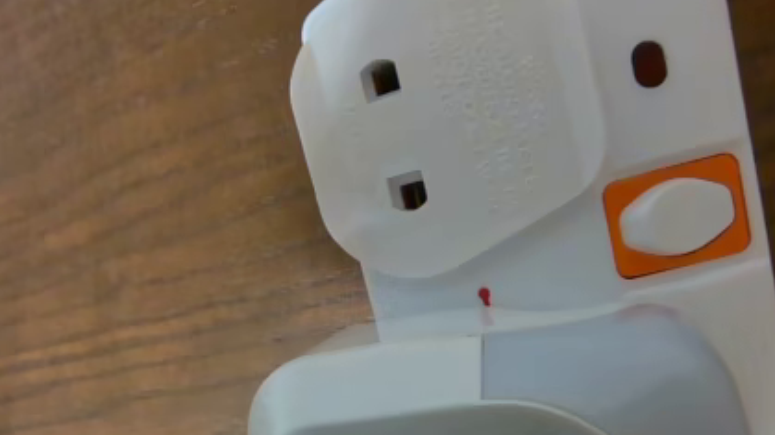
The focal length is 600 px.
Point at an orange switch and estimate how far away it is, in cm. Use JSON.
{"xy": [718, 171], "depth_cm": 9.2}
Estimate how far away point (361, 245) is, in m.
0.105
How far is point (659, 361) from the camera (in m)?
0.073
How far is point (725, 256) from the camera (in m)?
0.094
